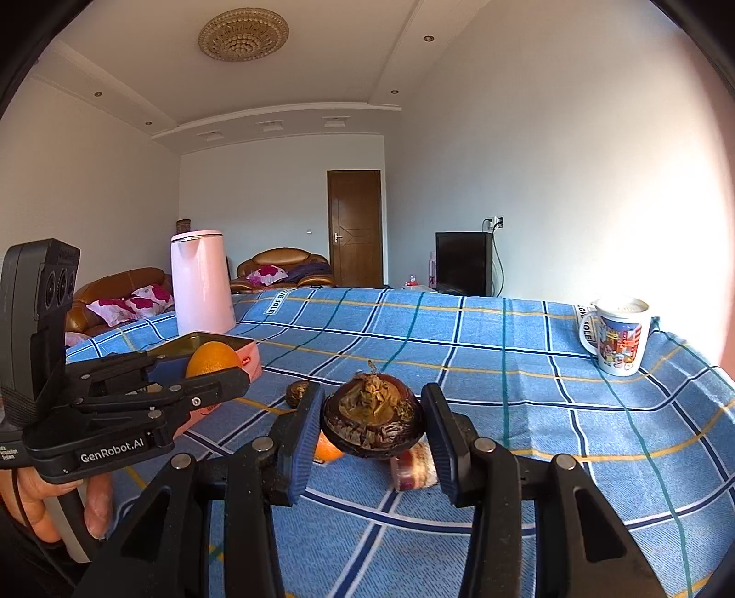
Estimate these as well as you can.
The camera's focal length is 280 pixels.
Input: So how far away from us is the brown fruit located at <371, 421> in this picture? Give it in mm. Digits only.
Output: 100
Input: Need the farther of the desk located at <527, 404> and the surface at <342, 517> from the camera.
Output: desk located at <527, 404>
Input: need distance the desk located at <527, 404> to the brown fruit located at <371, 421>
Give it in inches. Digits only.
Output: 8.9
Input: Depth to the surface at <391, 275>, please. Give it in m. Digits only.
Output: 4.471
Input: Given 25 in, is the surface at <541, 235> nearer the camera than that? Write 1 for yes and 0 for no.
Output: 0
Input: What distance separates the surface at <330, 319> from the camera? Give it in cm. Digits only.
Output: 53.1
